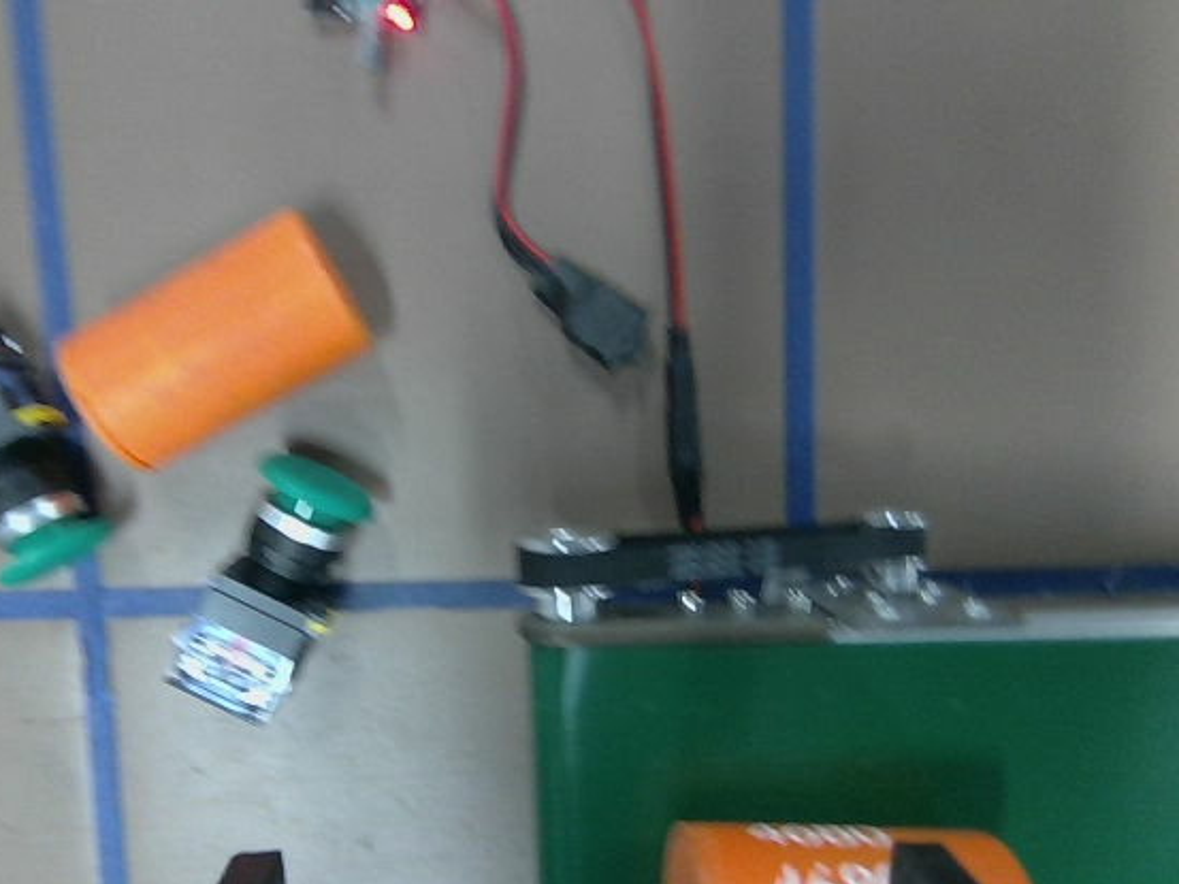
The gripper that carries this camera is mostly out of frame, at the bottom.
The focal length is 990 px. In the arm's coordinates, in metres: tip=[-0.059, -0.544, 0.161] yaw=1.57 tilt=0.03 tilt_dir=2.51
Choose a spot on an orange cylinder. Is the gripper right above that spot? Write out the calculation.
Orange cylinder: pixel (256, 318)
Spot straight below the gripper: (545, 697)
Error right in the image: about -0.078 m
Error up in the image: about 0.104 m
Image right, in the arm's axes = (cos(yaw), sin(yaw)) = (cos(1.57), sin(1.57)) = (0.001, 1.000)
Image up, in the arm's axes = (-sin(yaw), cos(yaw)) = (-1.000, 0.001)
Move = error right * image right + error up * image up = -0.078 * (0.001, 1.000) + 0.104 * (-1.000, 0.001) = (-0.104, -0.078) m
Target = tip + move = (-0.059, -0.544) + (-0.104, -0.078) = (-0.163, -0.622) m
Distance to move = sqrt((-0.104)^2 + (-0.078)^2) = 0.130 m
Lined up (within 0.02 m)? 0.130 >= 0.02, so no
